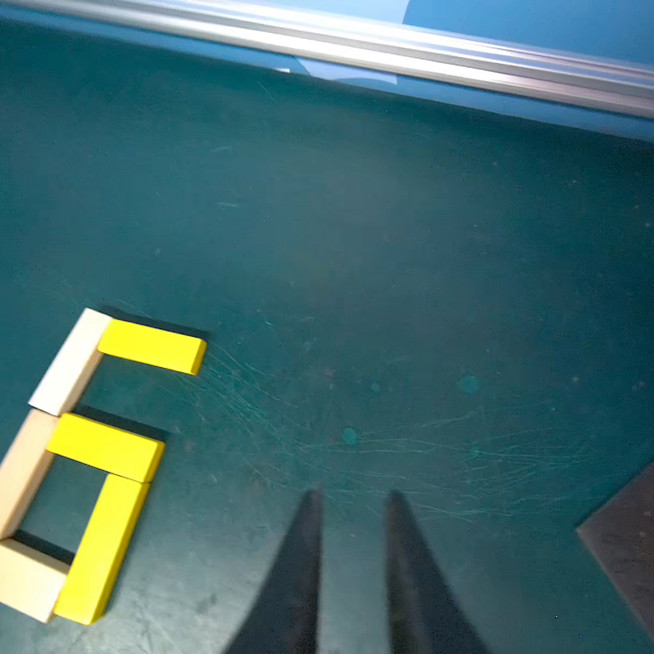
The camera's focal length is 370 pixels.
**Question:** Could you estimate how far the top yellow bar seen at 132,341 is from the fingertips of the gripper? Measure in mm. Leave out the unit.
**Answer:** 317

**Question:** Could you estimate how far the yellow block seen at 121,500 is from the fingertips of the gripper? Measure in mm. Leave out the unit.
**Answer:** 290

